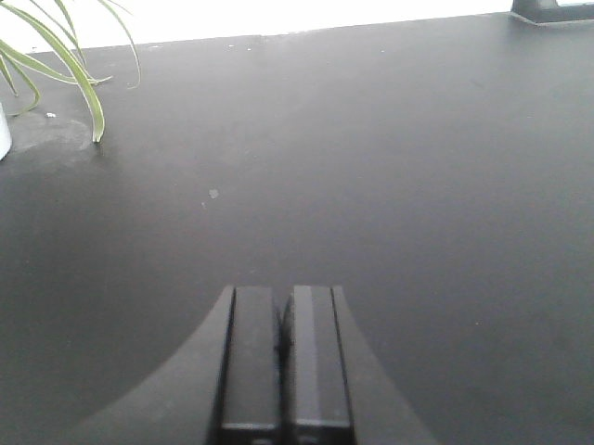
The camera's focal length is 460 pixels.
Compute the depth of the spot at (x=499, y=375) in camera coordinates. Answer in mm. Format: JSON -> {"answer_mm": 245}
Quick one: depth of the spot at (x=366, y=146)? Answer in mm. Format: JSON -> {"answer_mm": 460}
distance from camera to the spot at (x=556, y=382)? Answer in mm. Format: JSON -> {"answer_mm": 242}
